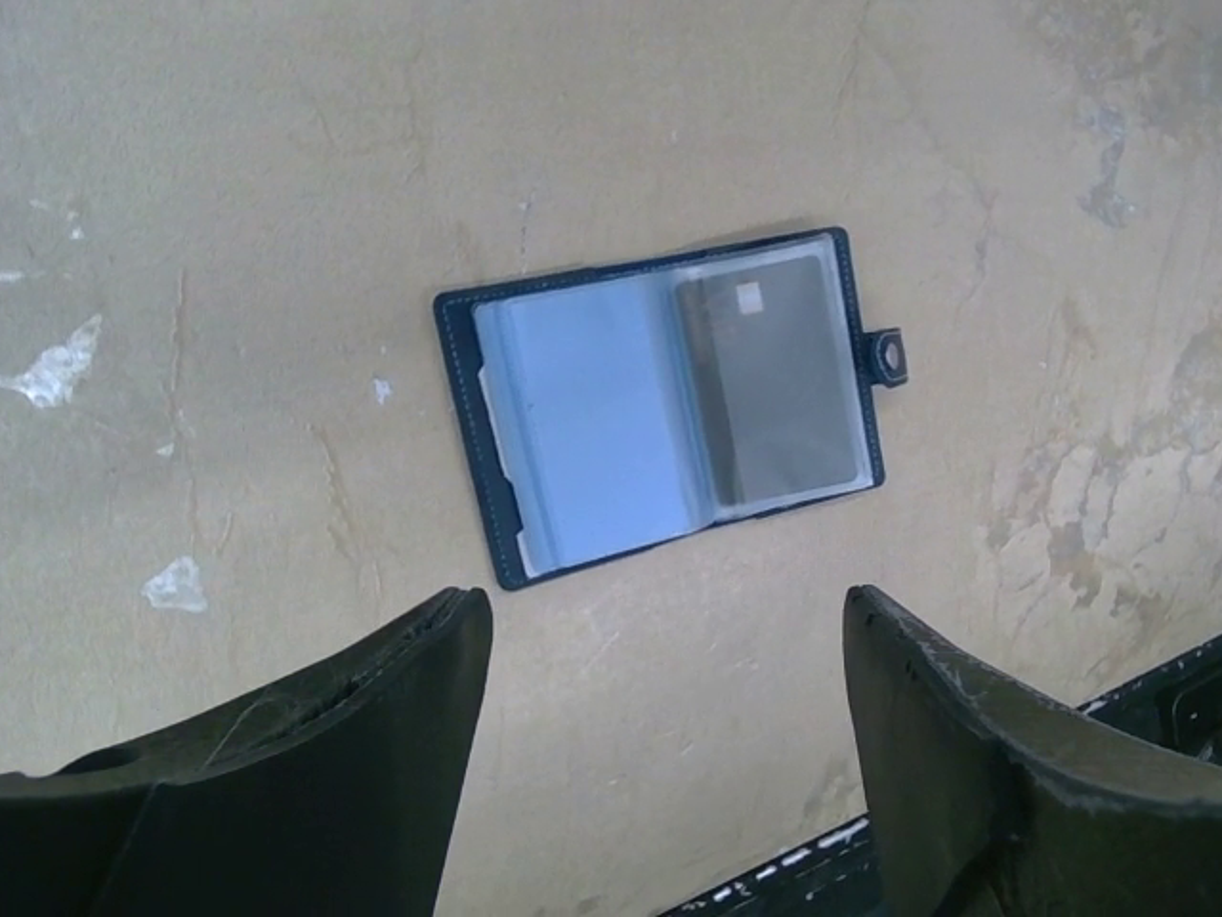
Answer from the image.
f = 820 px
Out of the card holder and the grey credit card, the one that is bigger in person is the card holder.
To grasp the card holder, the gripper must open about 10 cm.
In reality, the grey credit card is 6 cm wide.
